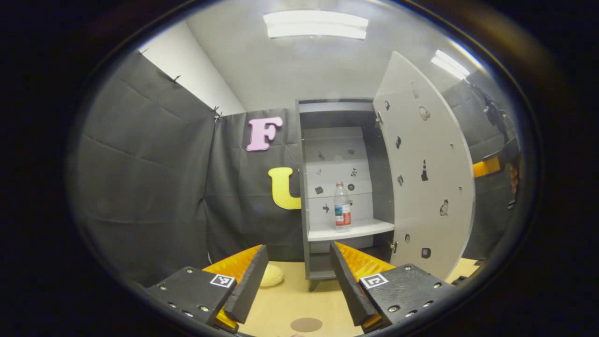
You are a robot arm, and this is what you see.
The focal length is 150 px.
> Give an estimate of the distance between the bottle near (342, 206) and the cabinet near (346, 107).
494 millimetres
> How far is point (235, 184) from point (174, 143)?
552 millimetres
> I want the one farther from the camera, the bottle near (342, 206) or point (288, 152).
Point (288, 152)
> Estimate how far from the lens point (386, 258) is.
483 millimetres
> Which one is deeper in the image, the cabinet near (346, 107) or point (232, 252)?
Point (232, 252)
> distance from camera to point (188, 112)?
848 millimetres
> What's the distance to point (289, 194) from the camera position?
933 millimetres
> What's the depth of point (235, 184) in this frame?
975 millimetres
